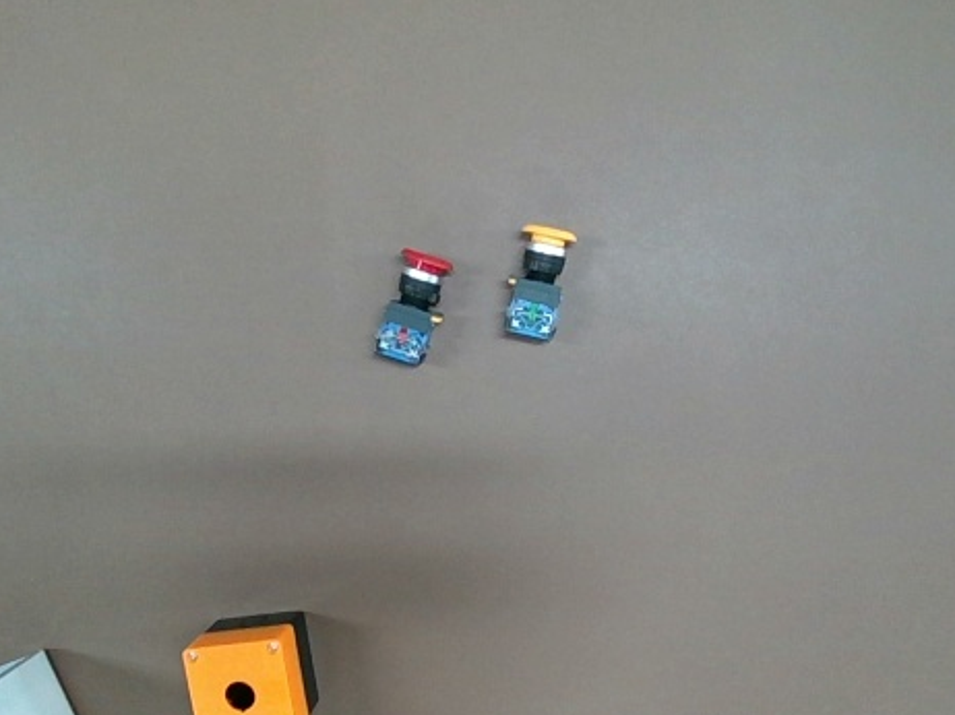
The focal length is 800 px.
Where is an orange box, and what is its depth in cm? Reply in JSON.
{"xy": [251, 678], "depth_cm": 56.7}
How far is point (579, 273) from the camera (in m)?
0.58
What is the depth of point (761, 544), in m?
0.61
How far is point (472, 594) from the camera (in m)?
0.62
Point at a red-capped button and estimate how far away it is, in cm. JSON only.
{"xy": [416, 259], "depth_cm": 55.9}
